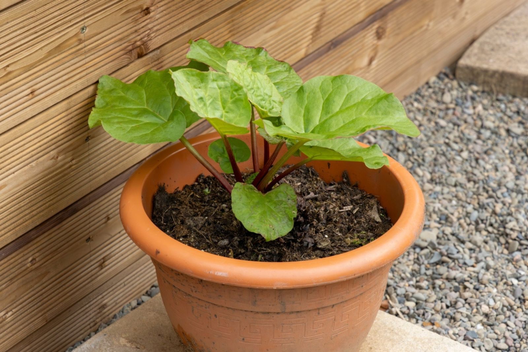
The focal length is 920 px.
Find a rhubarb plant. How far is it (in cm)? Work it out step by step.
Position in the image: (233, 112)
Edge pixels: (96, 99), (418, 133)
Size in pixels = sqrt((418 - 96)**2 + (133 - 99)**2) = 324 px
Actual size ~ 41.6 cm
Depth = focal length * actual size / size in pixels = 920 * 41.6 / 324 = 118.1 cm
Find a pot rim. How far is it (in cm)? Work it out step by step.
Position in the image: (267, 269)
Edge pixels: (128, 233), (409, 246)
Size in pixels = sqrt((409 - 128)**2 + (246 - 233)**2) = 281 px
Actual size ~ 34.7 cm
Depth = focal length * actual size / size in pixels = 920 * 34.7 / 281 = 113.6 cm
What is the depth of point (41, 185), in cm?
125.2
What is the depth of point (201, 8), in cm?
138.6
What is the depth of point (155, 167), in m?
1.29
